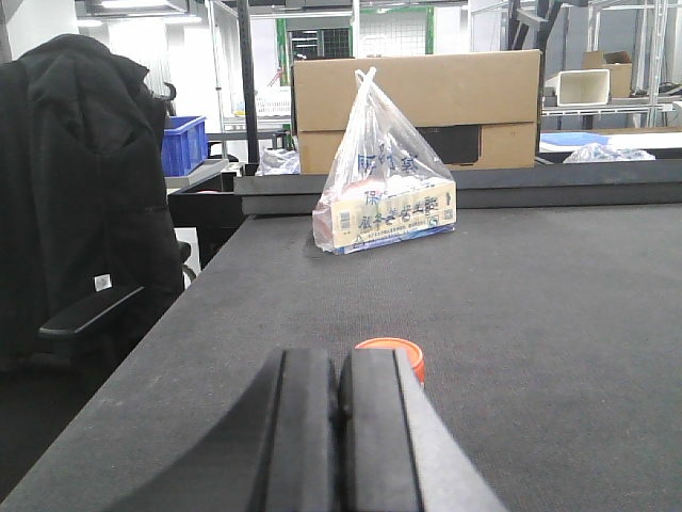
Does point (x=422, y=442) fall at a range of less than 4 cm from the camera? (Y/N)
N.
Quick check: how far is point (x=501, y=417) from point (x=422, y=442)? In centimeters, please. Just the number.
34.1
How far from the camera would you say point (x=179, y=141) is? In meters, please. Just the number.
1.563
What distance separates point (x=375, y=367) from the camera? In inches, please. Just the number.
3.9
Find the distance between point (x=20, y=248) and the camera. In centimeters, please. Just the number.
105.5
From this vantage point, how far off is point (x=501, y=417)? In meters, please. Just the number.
0.386
